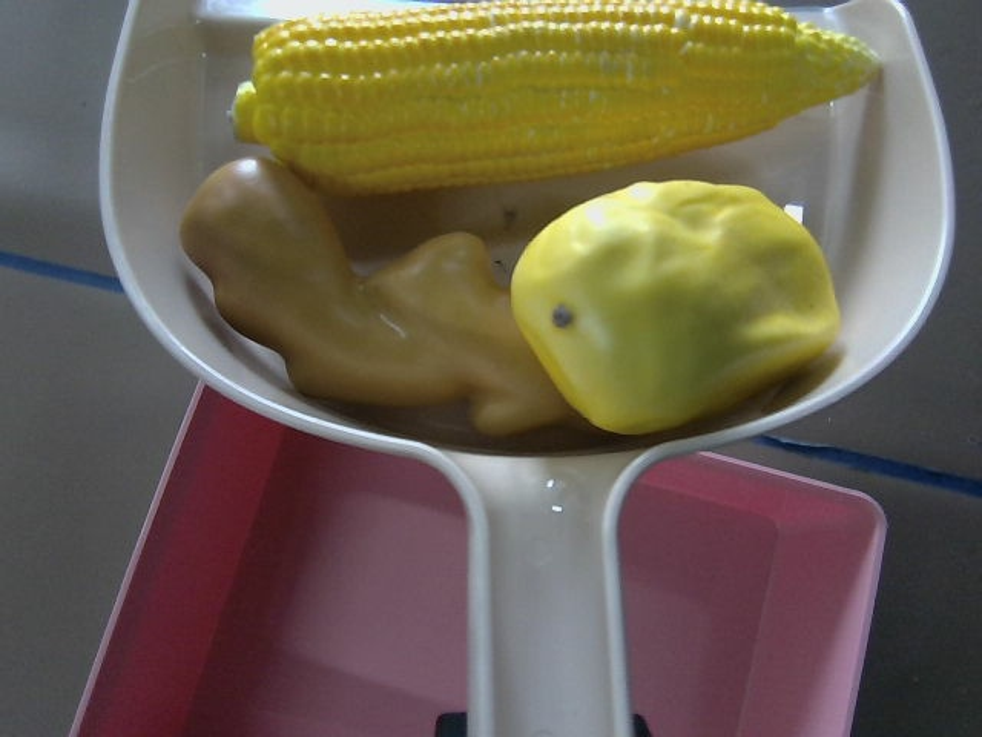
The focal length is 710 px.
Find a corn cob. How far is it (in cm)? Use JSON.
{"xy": [499, 91], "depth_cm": 18.7}
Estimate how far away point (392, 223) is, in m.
0.226
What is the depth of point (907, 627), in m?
0.391
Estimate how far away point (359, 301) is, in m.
0.180
